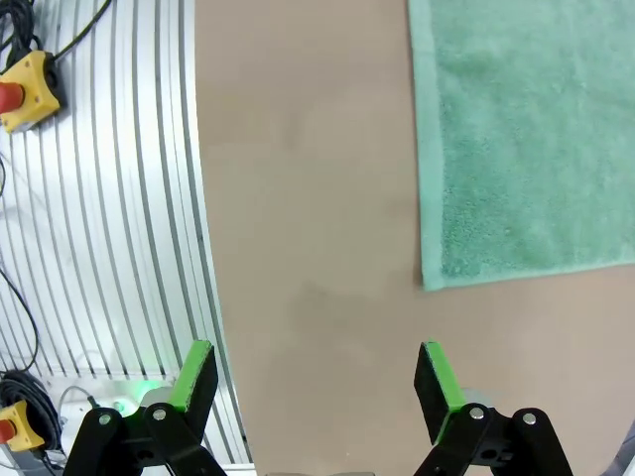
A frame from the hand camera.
- For my depth test, please say which of the spot at pixel (208,299) and the spot at pixel (263,164) is the farther object.
1) the spot at pixel (208,299)
2) the spot at pixel (263,164)
- 1
- Depth to the yellow stop box at (29,94), please.
1) 282 mm
2) 542 mm
3) 146 mm
- 1
- Looking at this photo, what's the depth of the spot at pixel (598,193)?
1) 129 mm
2) 187 mm
3) 271 mm
- 3
